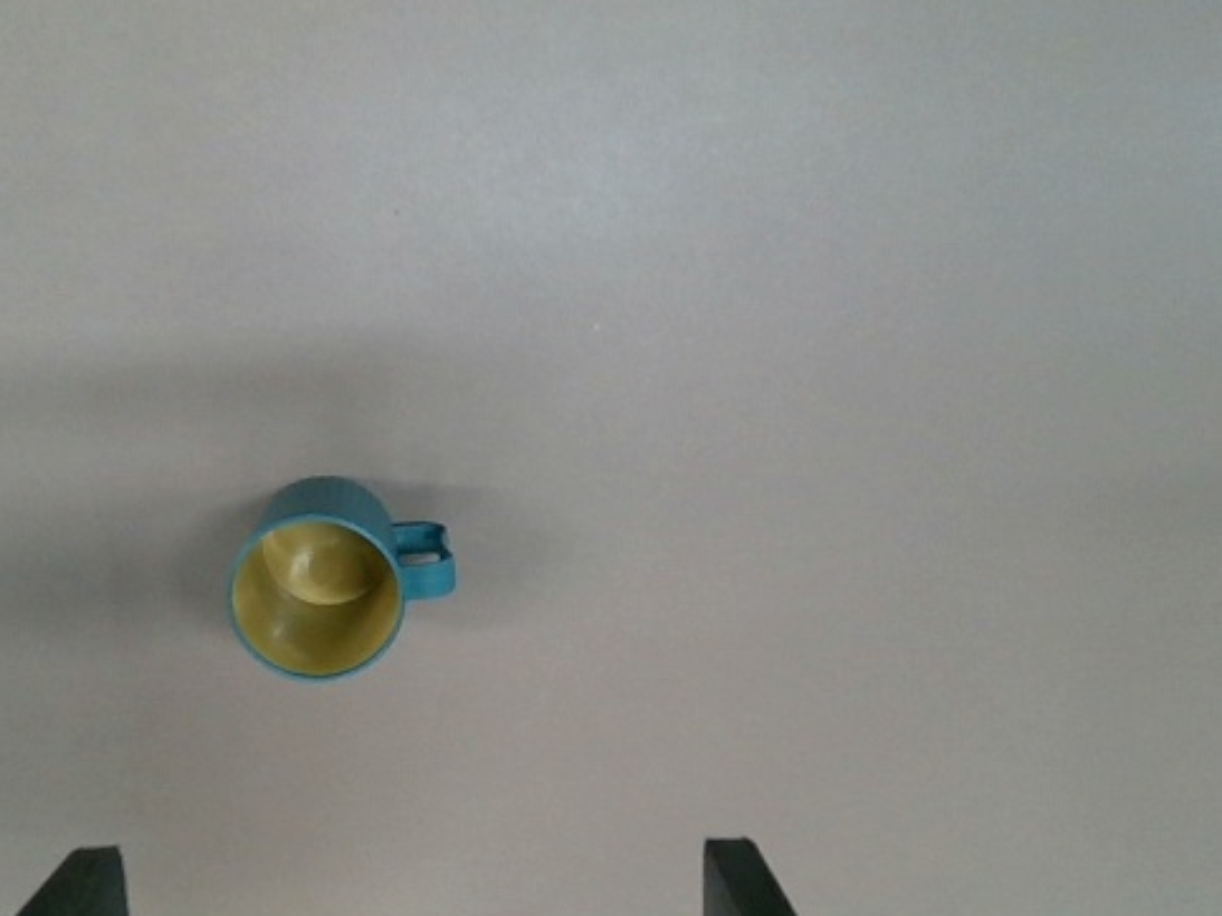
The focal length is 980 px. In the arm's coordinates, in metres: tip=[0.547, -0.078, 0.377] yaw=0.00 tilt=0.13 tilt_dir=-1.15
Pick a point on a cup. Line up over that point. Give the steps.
Cup: pixel (317, 580)
Where the gripper would land: (416, 448)
Error right in the image ≈ -0.056 m
Error up in the image ≈ -0.071 m
Image right, in the arm's axes = (cos(yaw), sin(yaw)) = (cos(0.00), sin(0.00)) = (1.000, 0.000)
Image up, in the arm's axes = (-sin(yaw), cos(yaw)) = (0.000, 1.000)
Move = error right * image right + error up * image up = -0.056 * (1.000, 0.000) + (-0.071) * (0.000, 1.000) = (-0.056, -0.071) m
Target = tip + move = (0.547, -0.078) + (-0.056, -0.071) = (0.491, -0.149) m
Length of the move = sqrt((-0.056)^2 + (-0.071)^2) = 0.090 m
Lined up already (within 0.02 m)? 0.090 >= 0.02, so no
